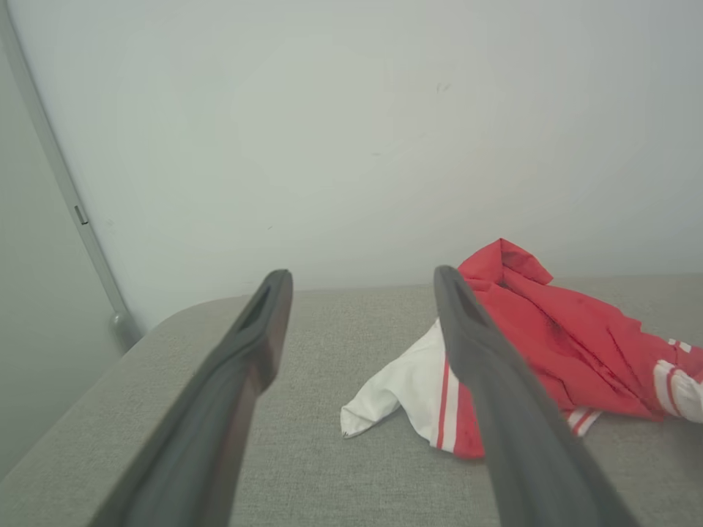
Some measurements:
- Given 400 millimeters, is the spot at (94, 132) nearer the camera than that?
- no
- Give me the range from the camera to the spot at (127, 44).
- 556 millimeters
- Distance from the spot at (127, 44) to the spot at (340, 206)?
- 411 millimeters
